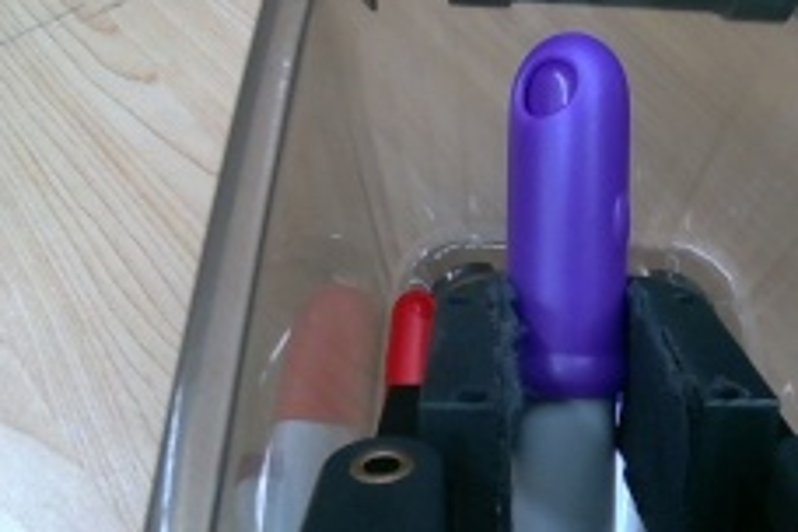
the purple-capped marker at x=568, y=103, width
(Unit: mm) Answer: Around 18 millimetres, I'd say.
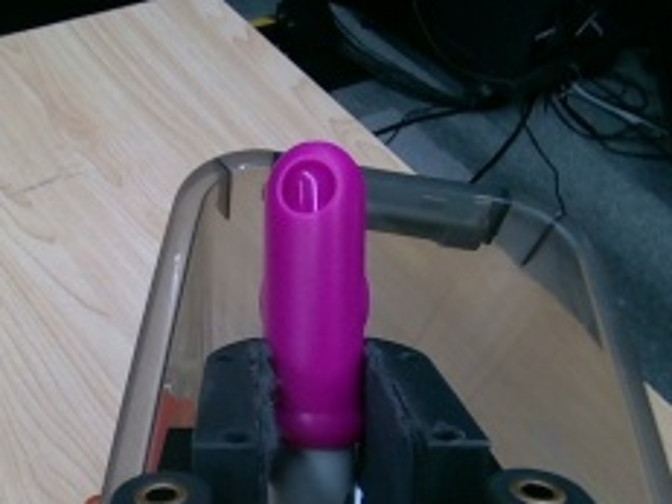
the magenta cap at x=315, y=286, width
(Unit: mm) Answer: Around 16 millimetres, I'd say.
